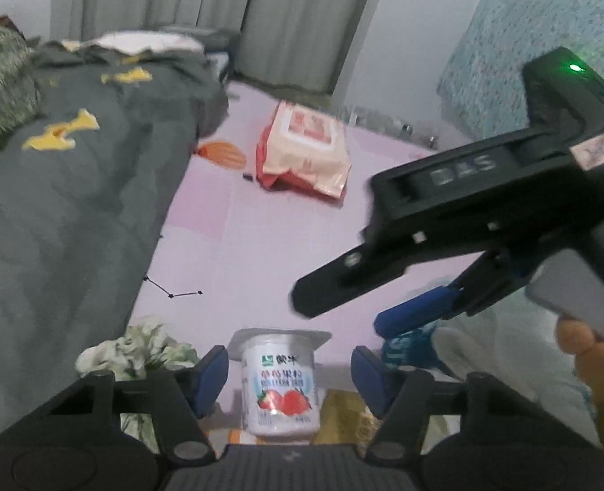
Need depth of point (258, 212) from the camera.
(a) 34.7cm
(b) 67.8cm
(c) 132.5cm
(d) 258.9cm
Answer: (a)
Depth to point (220, 55), please.
(a) 58.8cm
(b) 94.3cm
Answer: (a)
So which is further, point (431, 11) or point (213, 236)?
(a) point (213, 236)
(b) point (431, 11)
Answer: (b)
Any idea how far point (258, 212) is from point (39, 454)?
(a) 31.5cm
(b) 44.4cm
Answer: (a)
Distance of point (220, 55) relative to point (202, 320)?
(a) 57.4cm
(b) 89.3cm
(c) 139.0cm
Answer: (a)
